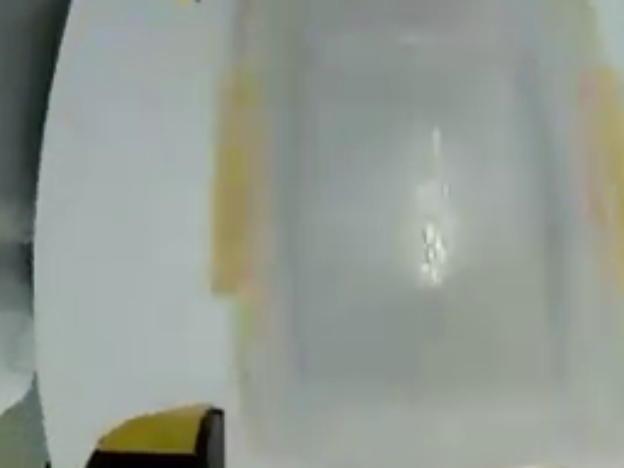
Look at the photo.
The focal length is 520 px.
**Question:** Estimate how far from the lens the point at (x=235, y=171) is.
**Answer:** ~0.219 m

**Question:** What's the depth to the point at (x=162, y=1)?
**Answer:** ~0.245 m

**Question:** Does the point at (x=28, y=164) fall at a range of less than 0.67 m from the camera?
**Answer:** yes

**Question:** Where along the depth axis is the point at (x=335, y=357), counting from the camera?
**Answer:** ~0.198 m

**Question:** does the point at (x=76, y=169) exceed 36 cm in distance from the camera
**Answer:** no

